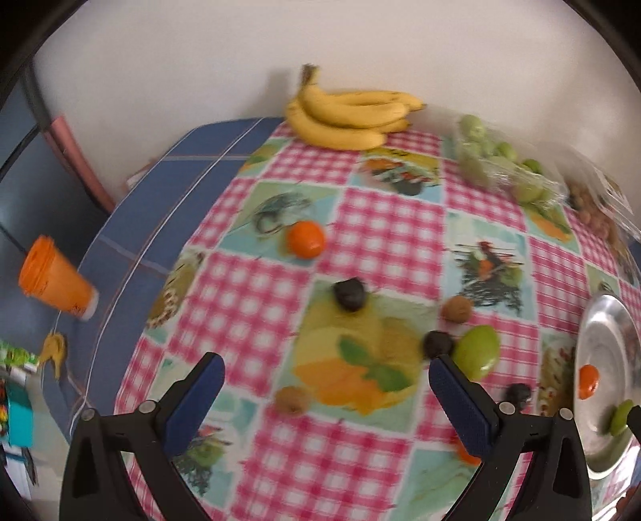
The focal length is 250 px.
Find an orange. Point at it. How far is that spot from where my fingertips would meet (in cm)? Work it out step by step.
Where the fingertips would meet: at (324, 346), depth ≈ 13.1 cm
Orange: at (305, 237), depth ≈ 22.7 cm
Forward = object depth − fingertip depth = 22.7 − 13.1 = 9.6 cm
Right of the fingertips ≈ -1.7 cm
Down from the fingertips ≈ -7.6 cm
Straight-line distance = √(forward² + right² + down²) = √(9.6² + (-1.7)² + (-7.6)²) = 12.4 cm
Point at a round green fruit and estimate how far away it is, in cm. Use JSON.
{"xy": [477, 351], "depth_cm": 15.8}
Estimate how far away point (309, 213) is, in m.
0.28
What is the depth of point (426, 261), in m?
0.24
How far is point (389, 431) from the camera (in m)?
0.17
